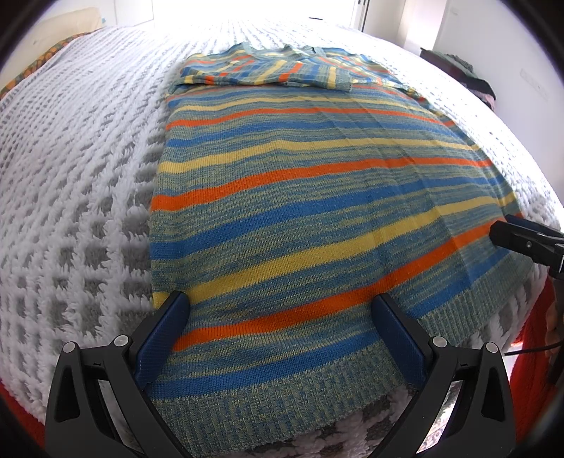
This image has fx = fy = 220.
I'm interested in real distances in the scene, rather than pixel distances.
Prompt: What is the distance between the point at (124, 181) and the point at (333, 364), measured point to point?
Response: ~16.8 centimeters

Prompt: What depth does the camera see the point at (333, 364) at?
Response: ~7.8 centimeters

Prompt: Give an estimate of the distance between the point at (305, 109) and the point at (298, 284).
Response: ~15.3 centimeters

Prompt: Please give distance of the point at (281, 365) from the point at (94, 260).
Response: ~11.5 centimeters

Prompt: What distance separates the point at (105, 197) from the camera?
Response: ~11.3 centimeters

